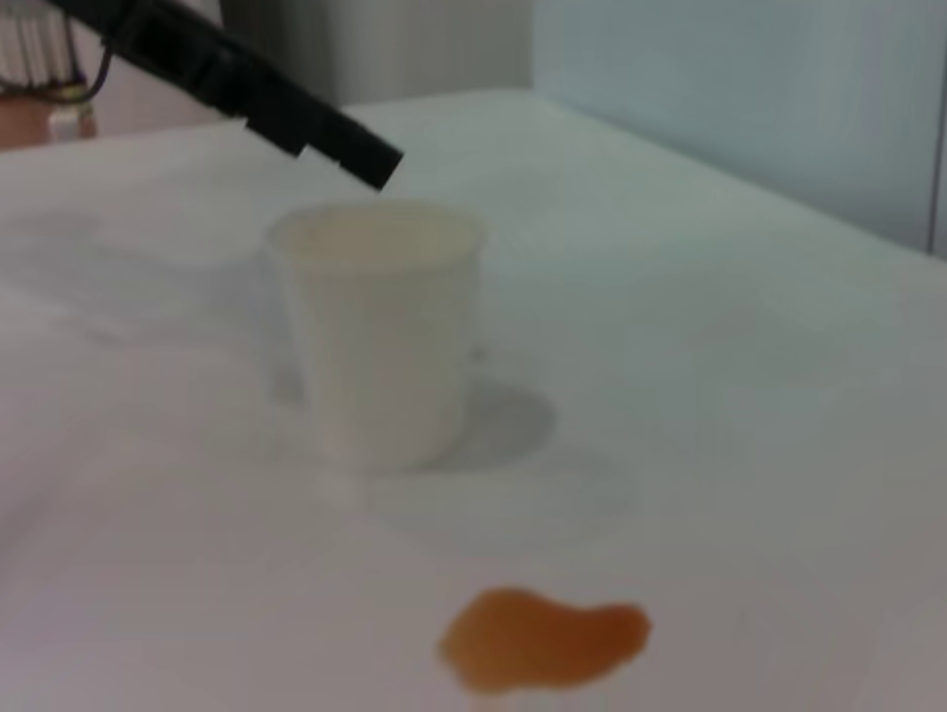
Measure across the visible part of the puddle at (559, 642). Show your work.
Actual size: about 5.9 cm
Edge pixels: (438, 642), (646, 642)
Size in pixels = 646 - 438 = 208 px
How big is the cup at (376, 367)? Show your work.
Actual size: about 10.0 cm
Edge pixels: (376, 197), (376, 471)
Size in pixels = 471 - 197 = 274 px
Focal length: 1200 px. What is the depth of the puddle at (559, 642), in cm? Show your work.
Distance from the camera = focal length * actual size / size in pixels = 1200 * 5.9 / 208 = 34.0 cm
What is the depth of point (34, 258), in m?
0.603
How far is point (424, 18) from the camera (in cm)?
138.9
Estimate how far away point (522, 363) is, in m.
0.503
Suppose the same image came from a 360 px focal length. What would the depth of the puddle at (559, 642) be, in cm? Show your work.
Distance from the camera = focal length * actual size / size in pixels = 360 * 5.9 / 208 = 10.2 cm
